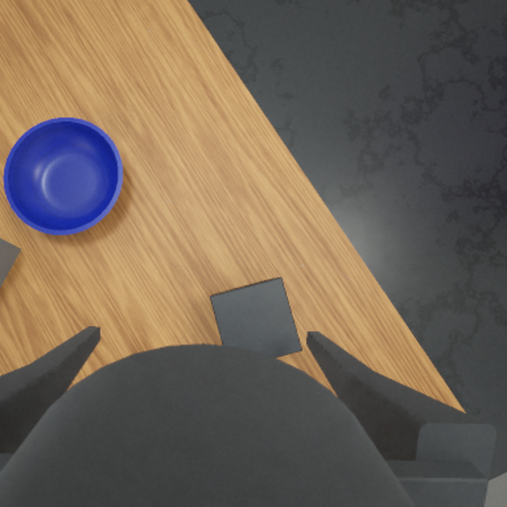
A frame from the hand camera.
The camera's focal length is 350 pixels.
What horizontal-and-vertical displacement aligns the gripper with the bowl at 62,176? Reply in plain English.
Jog 9.9 cm left and 8.0 cm up.
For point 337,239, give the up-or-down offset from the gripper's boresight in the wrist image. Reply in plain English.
About 3.7 cm up.
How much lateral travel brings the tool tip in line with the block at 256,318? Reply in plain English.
2.9 cm right or so.
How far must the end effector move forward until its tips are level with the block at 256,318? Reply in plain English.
Around 2.6 cm to go.
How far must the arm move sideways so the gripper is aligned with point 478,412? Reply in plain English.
Close to 17.8 cm right.
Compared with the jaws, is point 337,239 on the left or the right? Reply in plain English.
Right!
